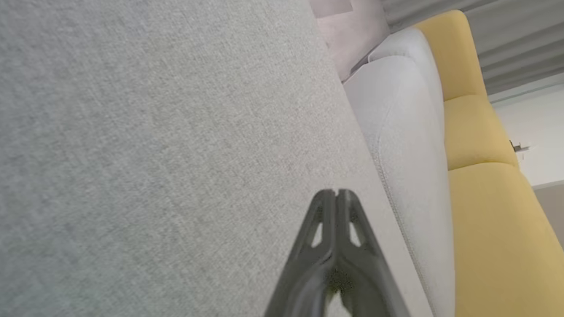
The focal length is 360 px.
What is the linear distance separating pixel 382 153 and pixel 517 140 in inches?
83.80

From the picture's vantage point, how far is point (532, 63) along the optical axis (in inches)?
120.69

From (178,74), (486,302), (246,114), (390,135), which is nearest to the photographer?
(178,74)

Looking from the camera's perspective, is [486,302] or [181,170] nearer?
[181,170]

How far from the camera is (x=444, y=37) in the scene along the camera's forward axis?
2.515 meters

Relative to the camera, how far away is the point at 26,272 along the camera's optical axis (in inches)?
4.68

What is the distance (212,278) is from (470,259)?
1.084 metres

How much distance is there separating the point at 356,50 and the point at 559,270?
153.9 centimetres

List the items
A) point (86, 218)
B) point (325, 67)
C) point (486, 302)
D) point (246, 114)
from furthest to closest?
point (486, 302), point (325, 67), point (246, 114), point (86, 218)

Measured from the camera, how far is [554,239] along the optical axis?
1019mm

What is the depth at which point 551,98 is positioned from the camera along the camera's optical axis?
2.579 m

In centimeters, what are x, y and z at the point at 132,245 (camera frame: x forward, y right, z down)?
(14.6, -5.8, 3.4)

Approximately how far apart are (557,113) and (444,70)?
88.0 centimetres

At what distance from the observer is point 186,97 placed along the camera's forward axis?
0.633ft

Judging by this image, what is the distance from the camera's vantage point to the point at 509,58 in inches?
123.08

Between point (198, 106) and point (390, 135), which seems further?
point (390, 135)

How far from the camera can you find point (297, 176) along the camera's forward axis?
25.7cm

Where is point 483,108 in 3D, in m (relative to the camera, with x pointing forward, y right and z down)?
(2.163, 1.307, -0.329)

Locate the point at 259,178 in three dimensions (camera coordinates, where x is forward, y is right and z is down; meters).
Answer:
(0.220, -0.013, 0.012)

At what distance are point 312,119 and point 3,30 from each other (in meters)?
0.214

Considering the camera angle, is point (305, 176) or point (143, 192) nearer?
point (143, 192)

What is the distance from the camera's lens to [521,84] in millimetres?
3171

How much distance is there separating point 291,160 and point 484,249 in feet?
3.440
